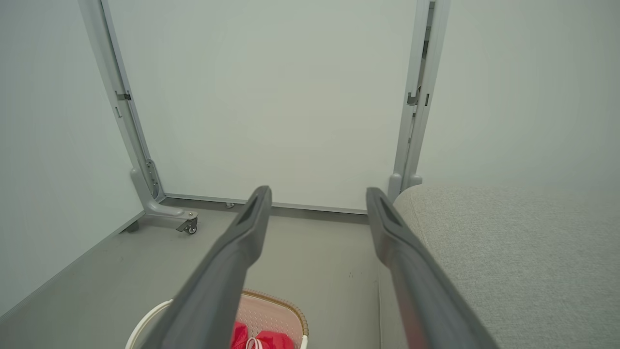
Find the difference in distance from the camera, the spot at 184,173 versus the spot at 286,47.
About 263mm.
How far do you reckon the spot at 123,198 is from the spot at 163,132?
About 277mm.
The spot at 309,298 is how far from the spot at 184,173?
About 702mm.
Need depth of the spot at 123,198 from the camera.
About 821mm.
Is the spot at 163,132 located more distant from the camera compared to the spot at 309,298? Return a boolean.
True
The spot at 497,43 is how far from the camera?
About 611mm.
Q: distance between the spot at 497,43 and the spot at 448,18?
About 148mm.
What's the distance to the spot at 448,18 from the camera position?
About 611mm.
